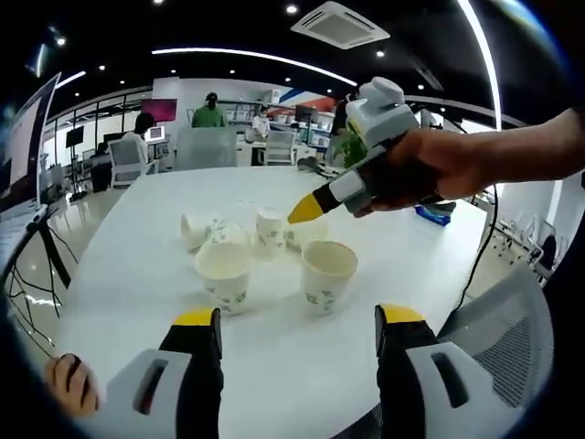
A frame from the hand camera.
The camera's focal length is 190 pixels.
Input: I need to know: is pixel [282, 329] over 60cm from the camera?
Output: no
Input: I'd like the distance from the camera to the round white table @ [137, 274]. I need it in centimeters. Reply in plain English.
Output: The camera sees the round white table @ [137, 274] at a depth of 25.3cm.
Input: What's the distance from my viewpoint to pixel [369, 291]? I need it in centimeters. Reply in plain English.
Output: Measured from the camera, pixel [369, 291] is 31.2cm away.
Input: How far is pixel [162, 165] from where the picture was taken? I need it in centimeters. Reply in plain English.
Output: In this image, the depth of pixel [162, 165] is roughly 346.4cm.
